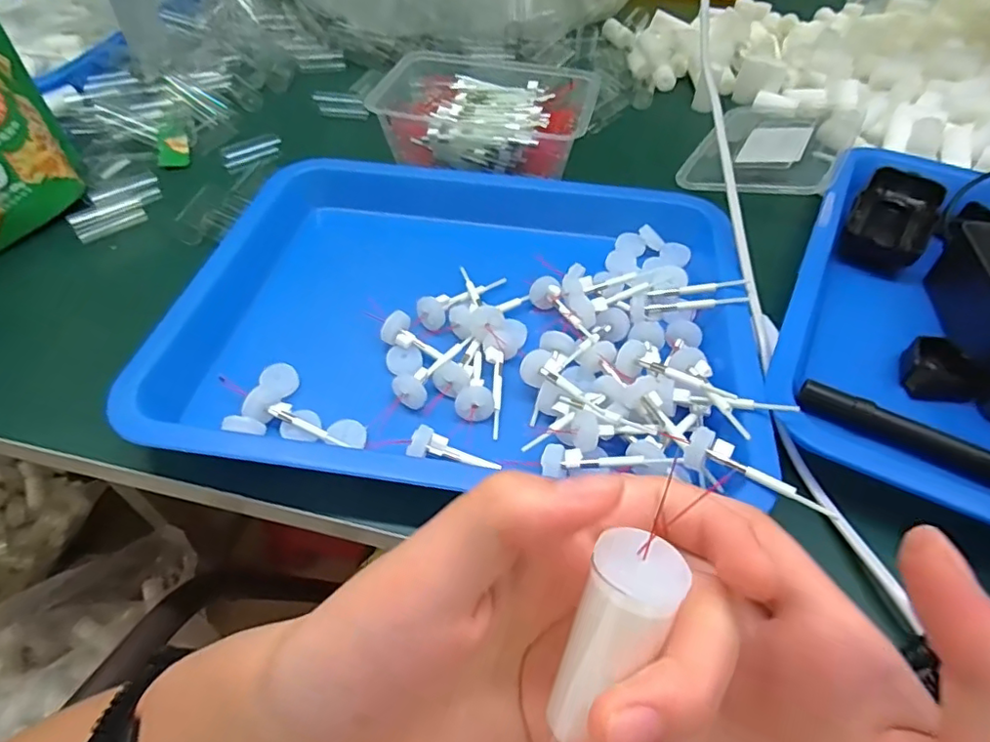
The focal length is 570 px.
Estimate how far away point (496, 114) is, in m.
0.446
